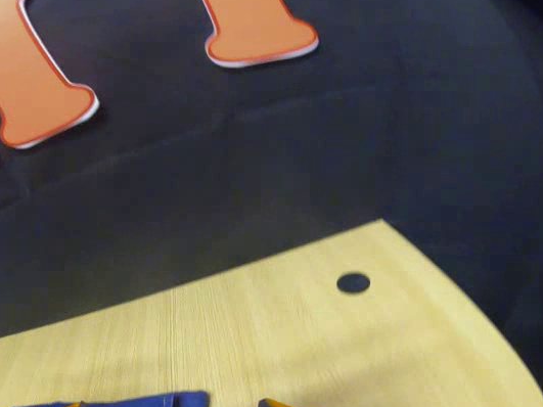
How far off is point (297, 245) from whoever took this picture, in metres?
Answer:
0.626
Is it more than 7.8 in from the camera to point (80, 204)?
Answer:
yes
